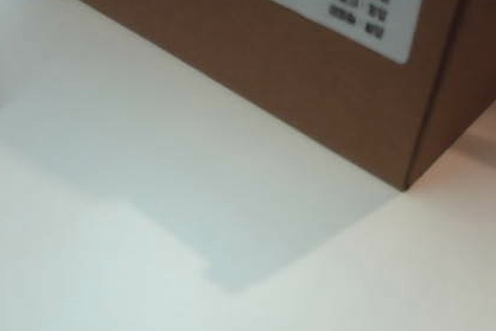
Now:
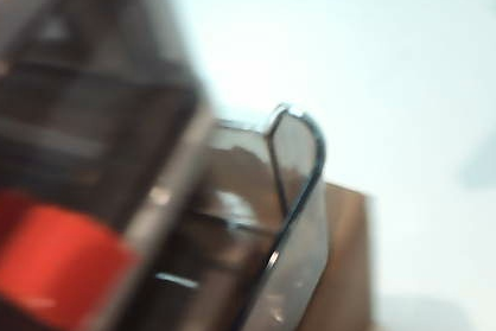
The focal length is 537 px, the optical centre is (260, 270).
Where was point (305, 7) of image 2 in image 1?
out of view
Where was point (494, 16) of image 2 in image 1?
out of view
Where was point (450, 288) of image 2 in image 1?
out of view
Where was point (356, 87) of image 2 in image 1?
out of view
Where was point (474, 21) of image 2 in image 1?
out of view
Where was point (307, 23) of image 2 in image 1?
out of view
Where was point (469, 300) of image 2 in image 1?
out of view
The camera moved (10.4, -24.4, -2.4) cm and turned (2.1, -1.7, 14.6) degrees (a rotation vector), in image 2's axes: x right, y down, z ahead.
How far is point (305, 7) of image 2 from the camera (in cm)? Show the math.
Match in image 1: out of view, so can't triangulate
Estimated depth ~ 37.4 cm
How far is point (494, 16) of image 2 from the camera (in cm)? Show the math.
Match in image 1: out of view, so can't triangulate
Estimated depth ~ 33.6 cm
